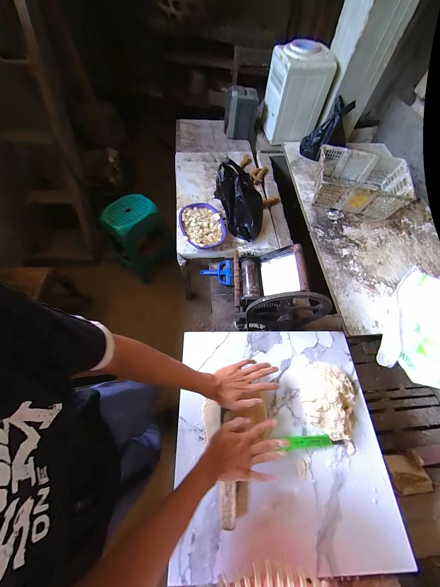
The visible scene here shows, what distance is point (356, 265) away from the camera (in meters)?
1.041

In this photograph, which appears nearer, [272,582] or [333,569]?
[272,582]

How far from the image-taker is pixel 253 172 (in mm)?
1369

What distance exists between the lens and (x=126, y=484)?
1.525 ft

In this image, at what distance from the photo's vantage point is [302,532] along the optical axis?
429 millimetres

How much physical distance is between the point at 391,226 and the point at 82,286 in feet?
6.753

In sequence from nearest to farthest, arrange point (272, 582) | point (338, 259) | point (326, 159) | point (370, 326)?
point (272, 582), point (370, 326), point (338, 259), point (326, 159)

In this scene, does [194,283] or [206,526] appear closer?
[206,526]

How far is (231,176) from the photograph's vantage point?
0.965 m

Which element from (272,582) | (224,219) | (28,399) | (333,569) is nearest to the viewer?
(28,399)

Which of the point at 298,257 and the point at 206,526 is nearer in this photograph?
the point at 206,526

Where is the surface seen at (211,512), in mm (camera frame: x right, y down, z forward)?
(-18, 466, 437)

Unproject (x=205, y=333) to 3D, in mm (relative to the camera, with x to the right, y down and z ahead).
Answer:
(-45, 121, 625)

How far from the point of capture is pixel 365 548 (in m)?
0.421

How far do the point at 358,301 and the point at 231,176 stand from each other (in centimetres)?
82.7

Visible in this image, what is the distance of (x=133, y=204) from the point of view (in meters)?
1.286

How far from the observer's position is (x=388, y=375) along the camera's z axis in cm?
94.6

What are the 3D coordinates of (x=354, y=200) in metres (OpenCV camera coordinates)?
(0.747, -0.515, 1.136)

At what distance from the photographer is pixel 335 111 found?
1.349 meters

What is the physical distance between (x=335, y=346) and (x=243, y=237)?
2.308 feet

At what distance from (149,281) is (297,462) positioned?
149.4cm

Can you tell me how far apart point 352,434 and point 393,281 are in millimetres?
829

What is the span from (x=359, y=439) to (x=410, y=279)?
72.1 centimetres
